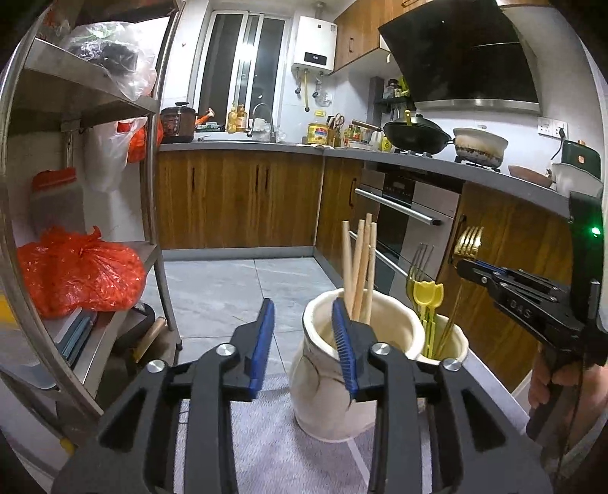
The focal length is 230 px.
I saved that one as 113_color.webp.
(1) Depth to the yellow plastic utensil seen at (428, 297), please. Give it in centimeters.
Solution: About 20.8 cm.
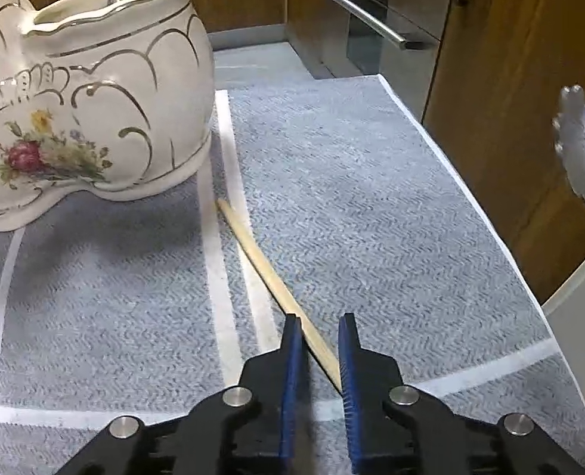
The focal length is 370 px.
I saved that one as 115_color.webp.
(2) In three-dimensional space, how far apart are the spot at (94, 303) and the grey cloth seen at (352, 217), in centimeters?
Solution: About 12.1 cm.
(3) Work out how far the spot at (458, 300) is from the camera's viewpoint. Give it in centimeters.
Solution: About 13.7 cm.
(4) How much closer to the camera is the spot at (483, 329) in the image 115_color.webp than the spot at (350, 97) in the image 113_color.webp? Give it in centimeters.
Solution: 148.5 cm.
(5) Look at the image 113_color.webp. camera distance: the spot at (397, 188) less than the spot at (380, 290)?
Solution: Yes.
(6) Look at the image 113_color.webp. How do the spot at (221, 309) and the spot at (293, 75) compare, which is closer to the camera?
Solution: The spot at (221, 309).
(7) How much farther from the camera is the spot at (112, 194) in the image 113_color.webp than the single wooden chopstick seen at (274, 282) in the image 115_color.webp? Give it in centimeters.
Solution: 68.1 cm.
